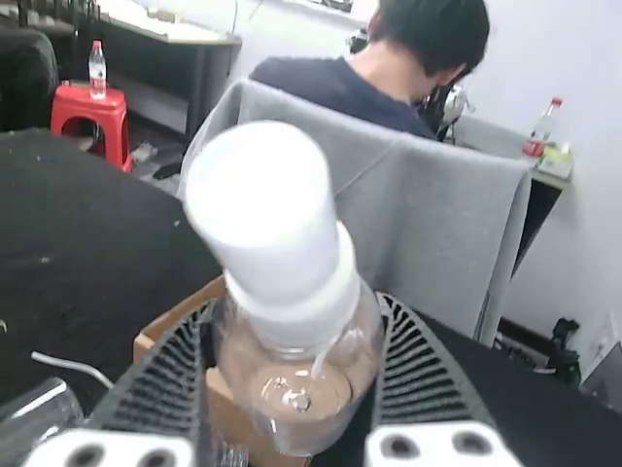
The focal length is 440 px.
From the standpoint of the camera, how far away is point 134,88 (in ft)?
7.723

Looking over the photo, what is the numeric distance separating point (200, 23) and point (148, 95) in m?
0.462

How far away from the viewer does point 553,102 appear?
5.348ft

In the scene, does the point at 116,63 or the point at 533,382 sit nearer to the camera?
the point at 533,382

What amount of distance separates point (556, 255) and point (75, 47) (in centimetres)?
223.7

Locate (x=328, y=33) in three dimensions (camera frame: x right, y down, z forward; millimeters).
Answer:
(96, -855, 1947)

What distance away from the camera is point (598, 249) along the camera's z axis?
1.618m

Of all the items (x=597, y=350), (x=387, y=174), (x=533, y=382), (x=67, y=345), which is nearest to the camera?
(x=67, y=345)

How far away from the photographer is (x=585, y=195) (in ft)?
5.220

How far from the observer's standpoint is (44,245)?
495 mm

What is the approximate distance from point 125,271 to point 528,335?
1.646 m

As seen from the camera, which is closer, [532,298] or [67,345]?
[67,345]

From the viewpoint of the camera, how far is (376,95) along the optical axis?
0.681 m

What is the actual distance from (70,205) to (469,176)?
54.5 centimetres

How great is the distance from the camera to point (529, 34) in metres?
1.603

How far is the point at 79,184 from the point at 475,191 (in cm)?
56.2

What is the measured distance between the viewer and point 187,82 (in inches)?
87.11

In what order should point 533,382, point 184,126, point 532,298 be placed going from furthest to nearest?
point 184,126
point 532,298
point 533,382

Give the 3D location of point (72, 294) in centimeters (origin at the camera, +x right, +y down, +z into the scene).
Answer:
(-22.9, 6.5, 43.5)

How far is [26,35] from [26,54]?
0.201 ft

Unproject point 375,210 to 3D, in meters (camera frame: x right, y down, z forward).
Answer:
(0.108, -0.027, 0.686)

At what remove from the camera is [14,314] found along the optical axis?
401mm

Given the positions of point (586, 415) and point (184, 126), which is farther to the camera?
point (184, 126)
